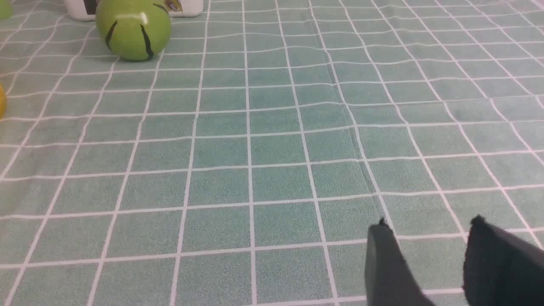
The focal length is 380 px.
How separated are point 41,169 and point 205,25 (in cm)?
28.6

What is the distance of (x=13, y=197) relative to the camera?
289 millimetres

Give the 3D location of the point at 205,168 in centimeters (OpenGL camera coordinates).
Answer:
(-6.1, -0.7, -31.4)

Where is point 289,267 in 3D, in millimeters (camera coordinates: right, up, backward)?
(6, -69, -248)

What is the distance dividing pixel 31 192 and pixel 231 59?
0.244 metres

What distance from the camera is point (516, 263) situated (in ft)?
0.287

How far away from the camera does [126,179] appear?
30.4 centimetres

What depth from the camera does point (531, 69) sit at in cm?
43.3

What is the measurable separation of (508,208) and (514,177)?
36mm

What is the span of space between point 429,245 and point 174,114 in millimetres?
249

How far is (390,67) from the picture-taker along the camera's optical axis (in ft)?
1.421

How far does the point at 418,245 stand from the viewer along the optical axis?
0.261 meters

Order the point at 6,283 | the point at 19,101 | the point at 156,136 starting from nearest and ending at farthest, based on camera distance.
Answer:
the point at 6,283 → the point at 156,136 → the point at 19,101

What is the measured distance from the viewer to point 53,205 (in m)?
0.284

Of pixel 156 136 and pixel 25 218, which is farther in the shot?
pixel 156 136

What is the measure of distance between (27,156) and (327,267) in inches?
10.28

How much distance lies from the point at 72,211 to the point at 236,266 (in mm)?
131

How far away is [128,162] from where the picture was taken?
0.318 meters

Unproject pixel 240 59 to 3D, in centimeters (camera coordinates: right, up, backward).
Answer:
(-4.6, 11.6, -44.3)

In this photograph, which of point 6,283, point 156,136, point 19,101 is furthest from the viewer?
point 19,101

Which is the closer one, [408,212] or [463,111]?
[408,212]

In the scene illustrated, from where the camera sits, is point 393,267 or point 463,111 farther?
point 463,111

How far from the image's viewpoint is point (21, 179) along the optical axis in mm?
303
